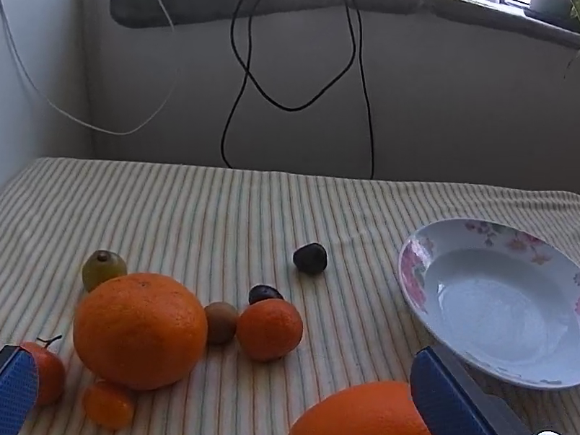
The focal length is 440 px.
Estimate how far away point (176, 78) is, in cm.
59.3
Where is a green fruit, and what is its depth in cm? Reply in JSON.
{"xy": [103, 265], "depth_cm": 29.3}
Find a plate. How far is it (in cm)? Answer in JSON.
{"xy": [504, 299], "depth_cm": 28.8}
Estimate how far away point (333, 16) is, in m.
0.531
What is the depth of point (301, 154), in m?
0.641
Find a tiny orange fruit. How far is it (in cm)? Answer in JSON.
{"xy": [267, 324], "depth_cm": 24.3}
